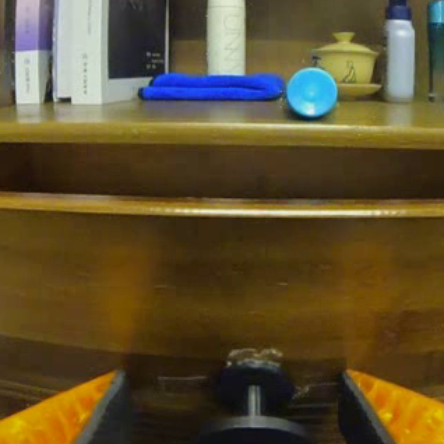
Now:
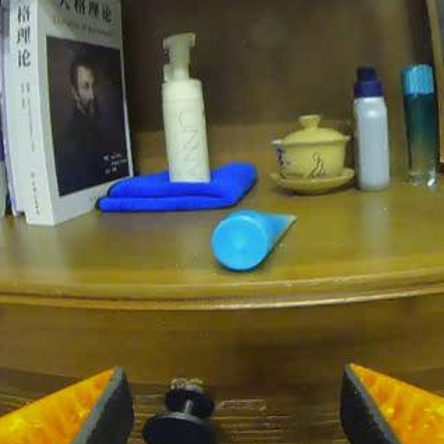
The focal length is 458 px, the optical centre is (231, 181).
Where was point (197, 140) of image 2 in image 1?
[237, 43]
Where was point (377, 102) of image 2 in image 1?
[406, 24]
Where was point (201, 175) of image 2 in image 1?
[240, 73]
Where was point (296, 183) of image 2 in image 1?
hidden
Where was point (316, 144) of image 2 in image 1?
[350, 53]
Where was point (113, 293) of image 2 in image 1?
[187, 131]
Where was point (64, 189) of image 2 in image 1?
[113, 73]
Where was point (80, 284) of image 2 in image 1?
[153, 124]
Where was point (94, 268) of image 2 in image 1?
[160, 120]
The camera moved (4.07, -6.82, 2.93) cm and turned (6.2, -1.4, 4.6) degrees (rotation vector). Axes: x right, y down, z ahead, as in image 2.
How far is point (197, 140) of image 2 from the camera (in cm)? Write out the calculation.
Same point in image 1: (237, 43)
Lens distortion: too large to triangulate
Estimated depth ≈ 45.8 cm
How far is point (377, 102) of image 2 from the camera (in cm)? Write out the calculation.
Same point in image 1: (406, 24)
Lens distortion: too large to triangulate
Estimated depth ≈ 41.9 cm
